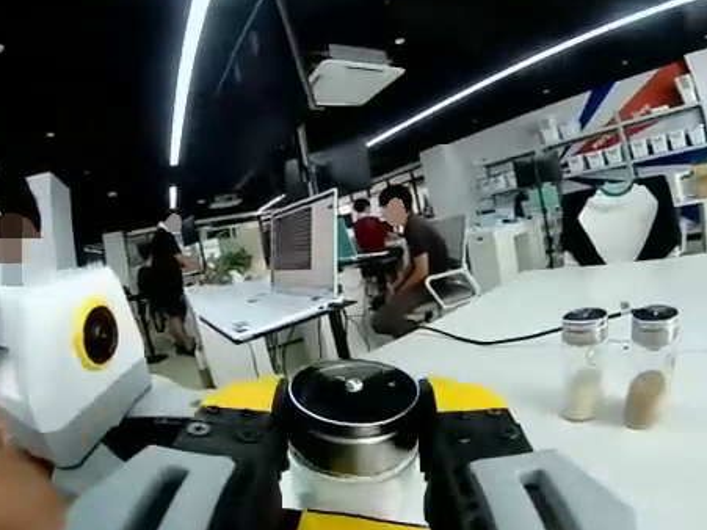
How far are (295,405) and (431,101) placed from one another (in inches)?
190.19

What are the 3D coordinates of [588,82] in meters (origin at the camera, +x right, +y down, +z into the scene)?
(3.720, -2.735, 3.597)

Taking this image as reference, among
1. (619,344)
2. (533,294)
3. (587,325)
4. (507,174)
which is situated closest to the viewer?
(587,325)

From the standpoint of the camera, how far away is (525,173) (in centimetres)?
340.1

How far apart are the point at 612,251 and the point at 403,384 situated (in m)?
1.176

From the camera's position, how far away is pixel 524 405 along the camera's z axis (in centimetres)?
36.5

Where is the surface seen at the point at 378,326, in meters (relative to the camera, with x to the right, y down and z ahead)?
(0.171, 0.428, 2.247)

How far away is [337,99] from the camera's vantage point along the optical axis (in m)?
3.375

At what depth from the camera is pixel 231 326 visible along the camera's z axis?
2.169 ft

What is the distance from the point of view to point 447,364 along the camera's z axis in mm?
563

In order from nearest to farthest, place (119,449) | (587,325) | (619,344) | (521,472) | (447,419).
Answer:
(521,472), (447,419), (119,449), (587,325), (619,344)

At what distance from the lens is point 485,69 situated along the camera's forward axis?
3.564 metres

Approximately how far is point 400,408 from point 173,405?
0.108 meters

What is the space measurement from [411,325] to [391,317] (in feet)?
0.486

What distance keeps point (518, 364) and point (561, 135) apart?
531.7 centimetres

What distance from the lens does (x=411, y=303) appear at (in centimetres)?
218.3

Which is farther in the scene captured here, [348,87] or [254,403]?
[348,87]

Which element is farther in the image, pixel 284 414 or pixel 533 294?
pixel 533 294

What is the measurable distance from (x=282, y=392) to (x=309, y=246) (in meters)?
0.725

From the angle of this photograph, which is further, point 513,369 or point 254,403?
point 513,369

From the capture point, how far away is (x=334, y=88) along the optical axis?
308.1 cm

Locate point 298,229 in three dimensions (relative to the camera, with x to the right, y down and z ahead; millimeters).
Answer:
(-146, -93, 868)

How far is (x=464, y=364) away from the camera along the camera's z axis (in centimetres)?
54.0
